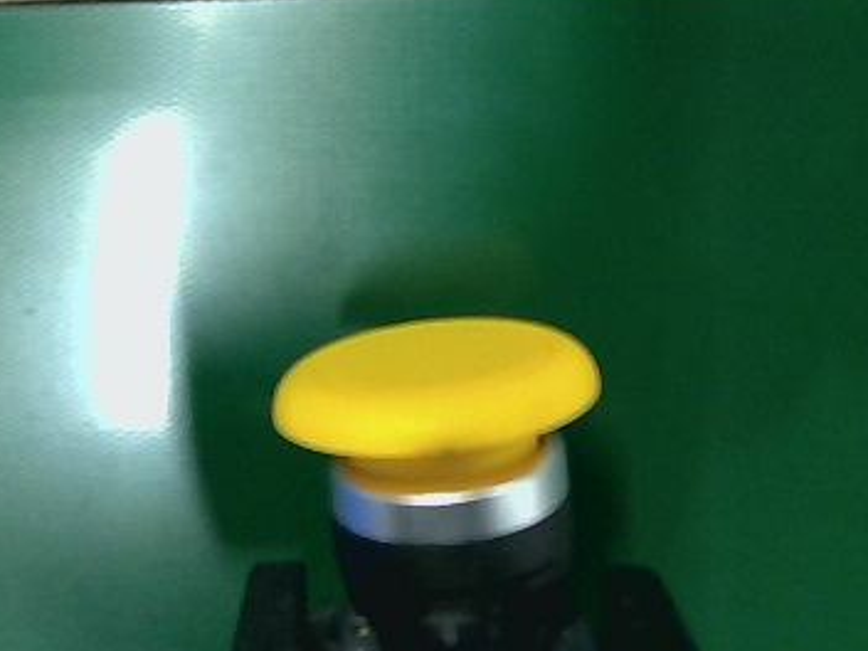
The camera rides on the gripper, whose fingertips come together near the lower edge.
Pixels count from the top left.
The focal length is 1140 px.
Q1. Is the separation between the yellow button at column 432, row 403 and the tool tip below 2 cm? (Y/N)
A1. N

